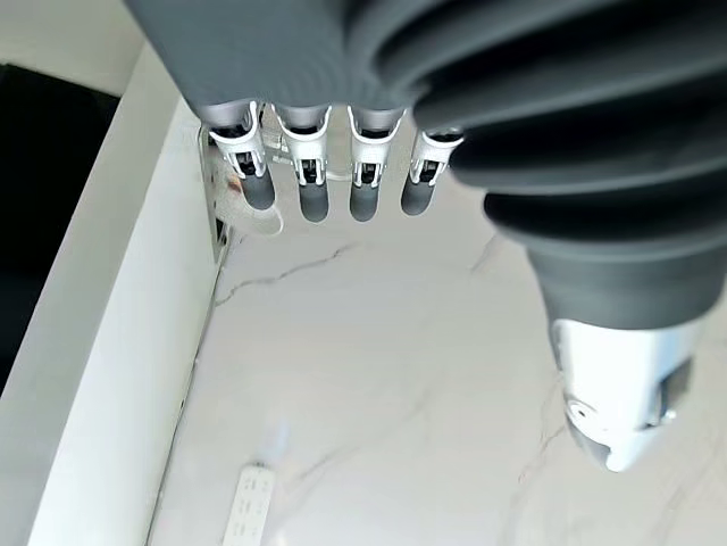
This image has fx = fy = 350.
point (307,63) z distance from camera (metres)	0.069
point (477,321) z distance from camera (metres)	0.709
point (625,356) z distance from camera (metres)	0.101
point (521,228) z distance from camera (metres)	0.082
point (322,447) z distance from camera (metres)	0.557
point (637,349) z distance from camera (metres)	0.097
